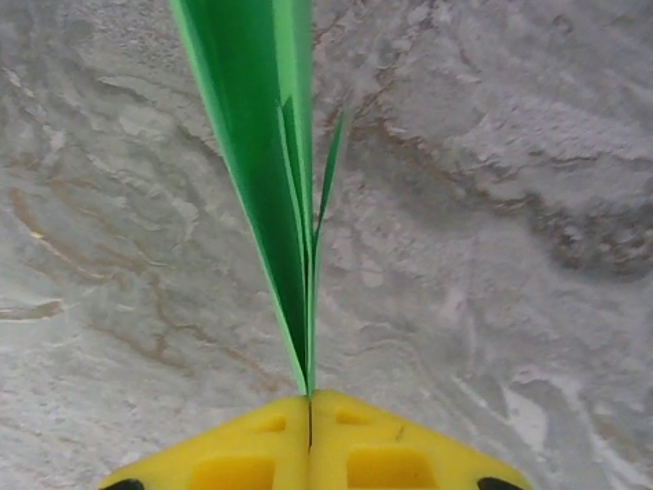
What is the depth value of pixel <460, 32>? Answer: 30.4 cm
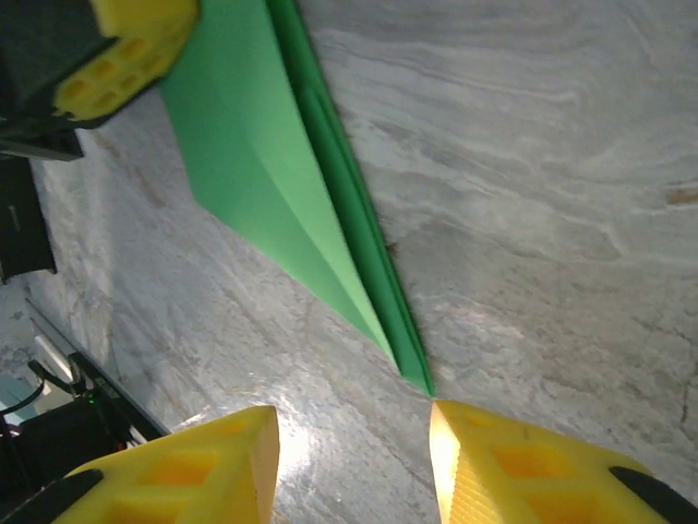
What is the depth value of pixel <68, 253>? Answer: 37.4 cm
